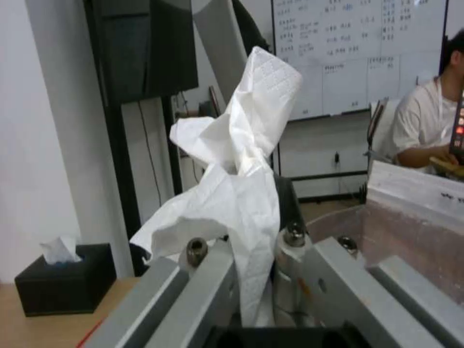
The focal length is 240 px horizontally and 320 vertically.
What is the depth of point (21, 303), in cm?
62.5
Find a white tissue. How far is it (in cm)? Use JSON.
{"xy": [58, 250], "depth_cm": 62.7}
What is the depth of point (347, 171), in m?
2.876
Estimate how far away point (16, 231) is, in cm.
72.7
